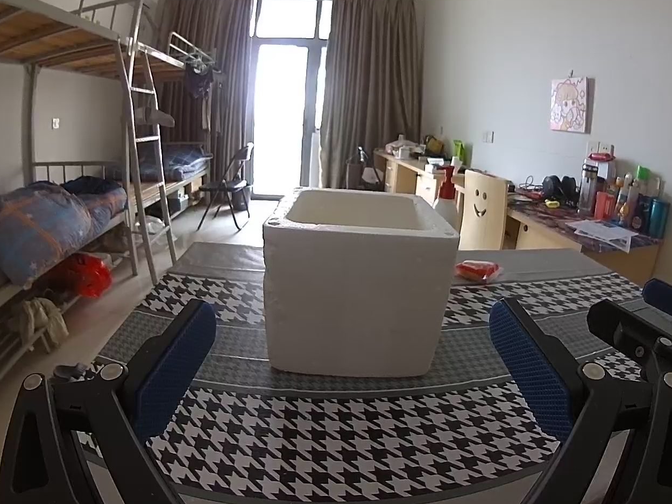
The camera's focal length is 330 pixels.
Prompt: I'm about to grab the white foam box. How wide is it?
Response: 16.6 cm.

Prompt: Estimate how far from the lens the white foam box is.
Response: 27.8 cm.

